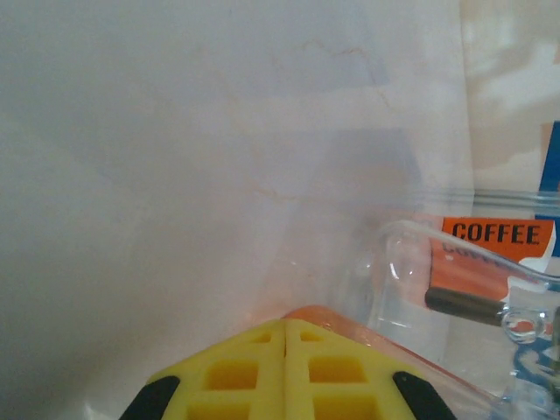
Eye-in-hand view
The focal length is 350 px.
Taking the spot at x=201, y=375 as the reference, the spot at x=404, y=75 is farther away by 20 cm.
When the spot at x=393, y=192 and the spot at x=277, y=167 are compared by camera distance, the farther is the spot at x=393, y=192.
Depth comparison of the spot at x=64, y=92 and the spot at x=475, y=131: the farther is the spot at x=475, y=131.
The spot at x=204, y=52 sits 10 cm from the camera.
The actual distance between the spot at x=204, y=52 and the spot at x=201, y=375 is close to 9 cm.
